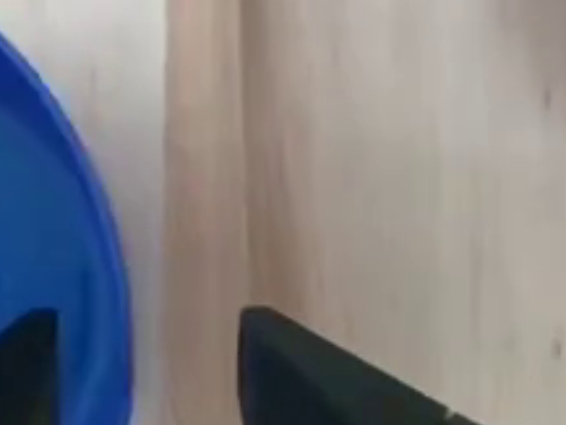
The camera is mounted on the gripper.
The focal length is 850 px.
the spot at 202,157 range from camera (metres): 0.156
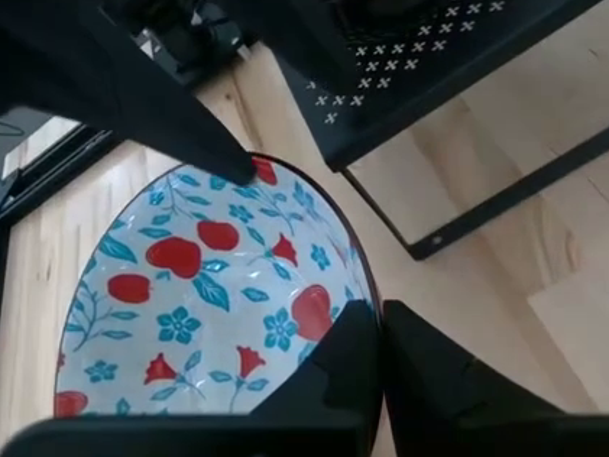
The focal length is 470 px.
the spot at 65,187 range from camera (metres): 0.655
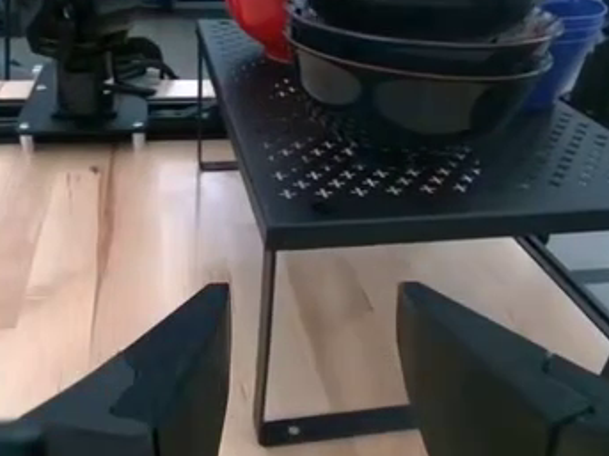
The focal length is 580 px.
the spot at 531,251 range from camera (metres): 0.481
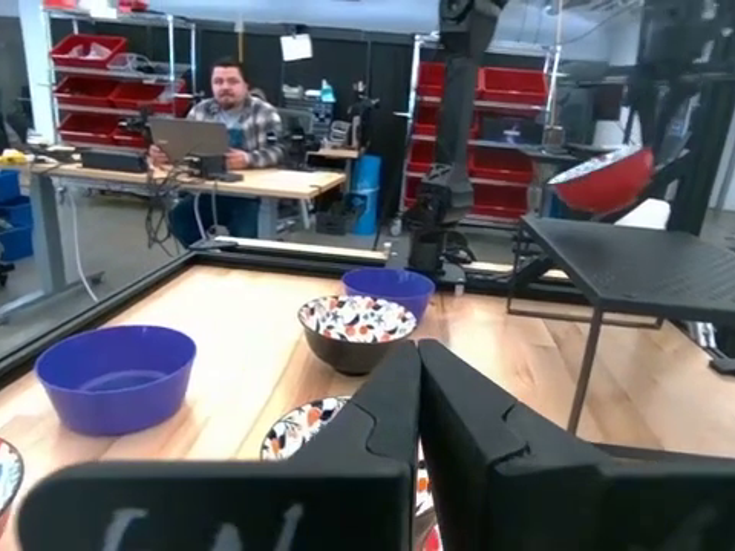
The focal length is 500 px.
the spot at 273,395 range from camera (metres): 0.451
